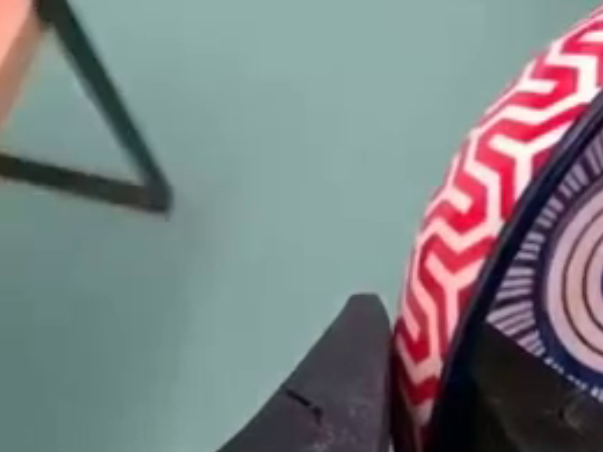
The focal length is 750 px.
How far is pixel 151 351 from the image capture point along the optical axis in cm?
32.4

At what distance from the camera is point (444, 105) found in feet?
1.189

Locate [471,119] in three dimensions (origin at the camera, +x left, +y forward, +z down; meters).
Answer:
(-0.083, 0.359, -0.052)

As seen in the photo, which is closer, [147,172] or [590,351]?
[590,351]

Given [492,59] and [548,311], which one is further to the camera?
[492,59]

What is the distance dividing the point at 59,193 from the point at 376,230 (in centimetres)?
14.9

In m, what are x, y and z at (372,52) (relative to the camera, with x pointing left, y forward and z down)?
(-0.036, 0.377, -0.088)

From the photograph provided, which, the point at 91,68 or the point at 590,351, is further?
the point at 91,68

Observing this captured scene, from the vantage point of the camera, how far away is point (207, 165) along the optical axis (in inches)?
14.03

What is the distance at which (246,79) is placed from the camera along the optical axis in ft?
1.227

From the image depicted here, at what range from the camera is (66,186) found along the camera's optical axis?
1.164 feet

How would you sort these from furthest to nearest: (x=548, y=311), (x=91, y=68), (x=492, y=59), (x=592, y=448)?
(x=492, y=59), (x=91, y=68), (x=548, y=311), (x=592, y=448)

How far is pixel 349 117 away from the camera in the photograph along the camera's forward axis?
363mm

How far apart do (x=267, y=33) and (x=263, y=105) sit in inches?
1.70

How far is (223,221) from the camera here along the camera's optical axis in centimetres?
34.5

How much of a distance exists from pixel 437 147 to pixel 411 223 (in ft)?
0.137

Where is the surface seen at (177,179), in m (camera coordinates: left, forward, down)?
(0.058, 0.354, -0.022)

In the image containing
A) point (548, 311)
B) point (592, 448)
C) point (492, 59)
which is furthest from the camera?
point (492, 59)

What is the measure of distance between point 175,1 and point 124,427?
0.711 ft

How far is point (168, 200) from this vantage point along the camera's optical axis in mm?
346

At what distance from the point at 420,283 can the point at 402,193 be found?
25.9 cm

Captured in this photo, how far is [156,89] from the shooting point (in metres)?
0.374

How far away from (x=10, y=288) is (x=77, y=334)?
39 millimetres
